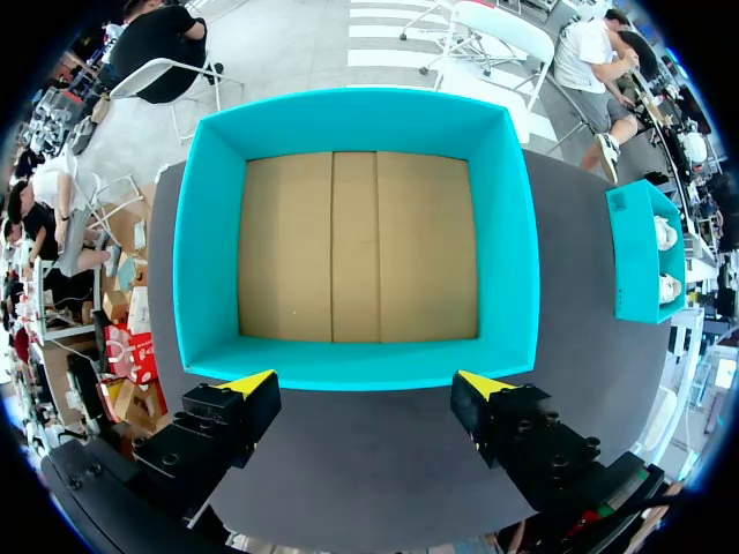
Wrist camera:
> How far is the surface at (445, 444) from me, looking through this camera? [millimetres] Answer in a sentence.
The surface at (445, 444) lies at roughly 341 mm from the camera.
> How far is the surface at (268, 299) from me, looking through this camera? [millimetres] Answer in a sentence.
The surface at (268, 299) lies at roughly 332 mm from the camera.
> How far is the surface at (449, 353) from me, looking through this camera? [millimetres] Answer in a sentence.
The surface at (449, 353) lies at roughly 273 mm from the camera.
